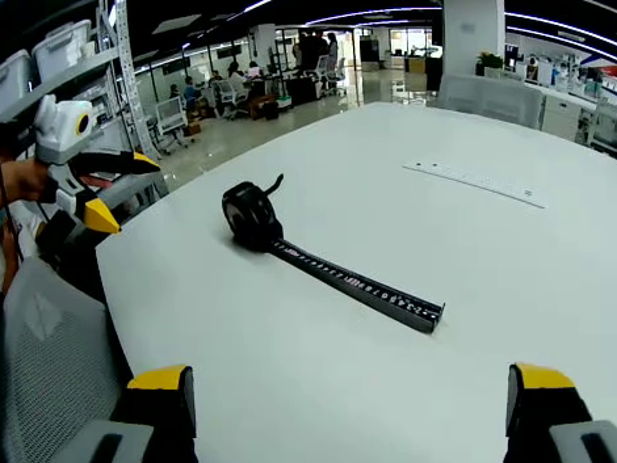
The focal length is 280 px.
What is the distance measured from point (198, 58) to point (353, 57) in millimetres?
3548

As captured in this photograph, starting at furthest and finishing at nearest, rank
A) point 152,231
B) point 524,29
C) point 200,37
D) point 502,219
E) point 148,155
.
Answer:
1. point 200,37
2. point 524,29
3. point 148,155
4. point 152,231
5. point 502,219

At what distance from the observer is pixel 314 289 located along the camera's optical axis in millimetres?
313

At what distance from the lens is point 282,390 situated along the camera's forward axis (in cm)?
22.0

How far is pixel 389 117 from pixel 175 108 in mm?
3834

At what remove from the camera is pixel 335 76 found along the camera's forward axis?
5118 mm

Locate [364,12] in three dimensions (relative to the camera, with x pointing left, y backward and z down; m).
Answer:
(-1.039, -4.844, -5.080)

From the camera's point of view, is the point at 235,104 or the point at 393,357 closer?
the point at 393,357

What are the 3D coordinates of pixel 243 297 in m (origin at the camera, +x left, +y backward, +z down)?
(0.080, -0.323, 0.078)

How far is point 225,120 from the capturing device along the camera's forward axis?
5012 mm

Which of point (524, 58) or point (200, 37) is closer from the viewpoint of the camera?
point (524, 58)

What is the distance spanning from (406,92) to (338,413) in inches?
211.58

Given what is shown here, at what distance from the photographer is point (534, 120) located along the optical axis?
2.322 feet

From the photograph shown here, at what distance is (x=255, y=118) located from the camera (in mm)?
4459

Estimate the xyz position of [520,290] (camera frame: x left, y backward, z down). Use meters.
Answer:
(-0.238, -0.243, 0.068)

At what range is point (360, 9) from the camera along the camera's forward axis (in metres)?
4.819

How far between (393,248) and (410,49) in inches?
254.37

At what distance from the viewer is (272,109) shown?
4.286 m

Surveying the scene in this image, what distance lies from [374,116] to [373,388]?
916mm

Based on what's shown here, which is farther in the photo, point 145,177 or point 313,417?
point 145,177

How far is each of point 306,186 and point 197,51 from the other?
663.8 centimetres

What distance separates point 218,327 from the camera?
29.1cm

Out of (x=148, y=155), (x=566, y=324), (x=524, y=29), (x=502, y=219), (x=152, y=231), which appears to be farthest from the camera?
(x=524, y=29)
